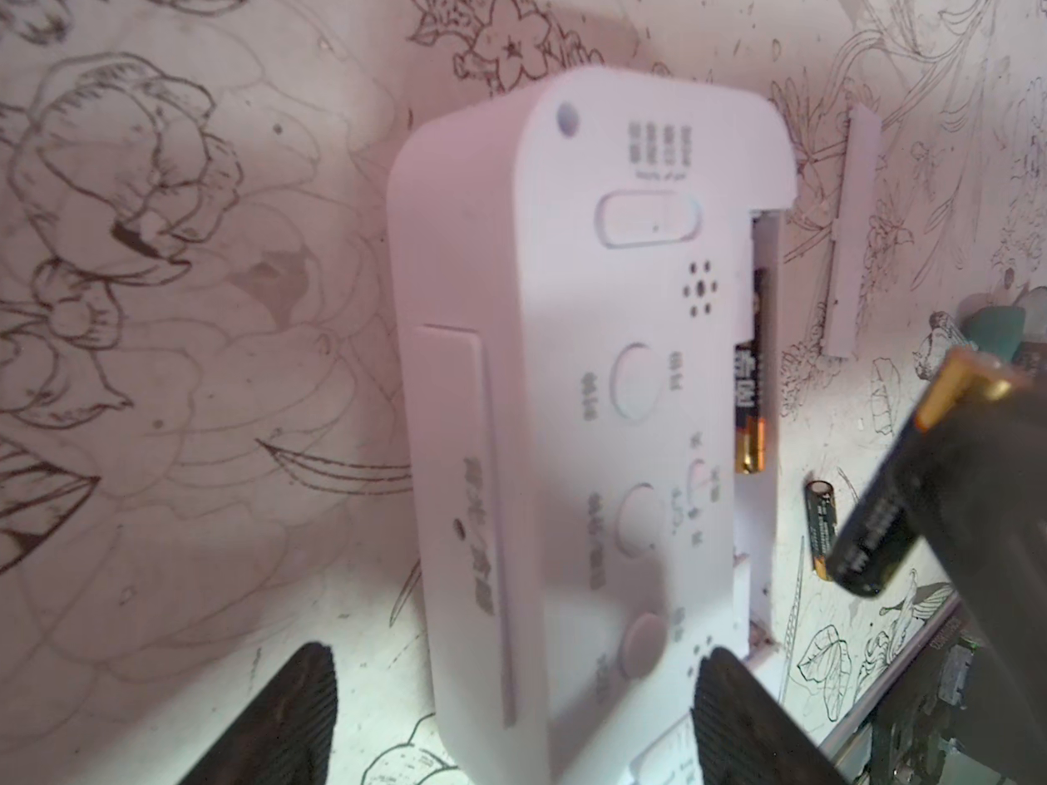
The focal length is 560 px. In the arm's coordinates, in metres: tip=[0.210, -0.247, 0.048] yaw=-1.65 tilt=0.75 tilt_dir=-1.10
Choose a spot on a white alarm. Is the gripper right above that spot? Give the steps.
White alarm: pixel (571, 202)
Going straight down, the gripper lands at: (519, 679)
Offset right in the image ≈ 0.001 m
Offset up in the image ≈ 0.073 m
Image right, in the arm's axes = (cos(yaw), sin(yaw)) = (cos(-1.65), sin(-1.65)) = (-0.079, -0.997)
Image up, in the arm's axes = (-sin(yaw), cos(yaw)) = (0.997, -0.079)
Move = offset right × image right + offset up × image up = 0.001 × (-0.079, -0.997) + 0.073 × (0.997, -0.079) = (0.073, -0.007) m
New position = tip + move = (0.210, -0.247) + (0.073, -0.007) = (0.283, -0.254) m
Length of the move = √(0.073² + (-0.007)²) = 0.073 m
Lined up (within 0.02 m)? 0.073 ≥ 0.02, so no
